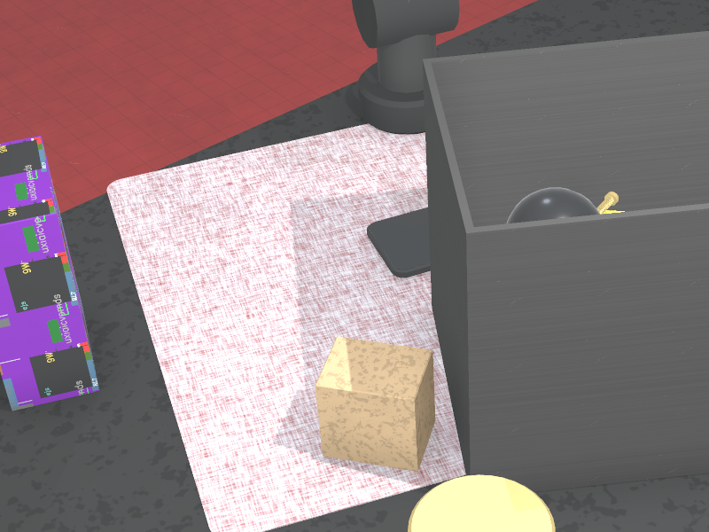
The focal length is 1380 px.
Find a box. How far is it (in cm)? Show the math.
Pixel: (376, 402)
Opposite edges: (366, 463), (383, 343)
Size in pixels = √((383 - 366)² + (463 - 343)²) = 121 px
Physical size ≈ 8.3 cm
Depth = focal length × physical size / size in pixels = 1380 × 8.3 / 121 = 94.7 cm
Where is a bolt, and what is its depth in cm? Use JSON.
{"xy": [608, 201], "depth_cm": 96.4}
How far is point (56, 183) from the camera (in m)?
2.353
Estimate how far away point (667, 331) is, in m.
0.837
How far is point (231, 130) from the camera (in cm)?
245.0
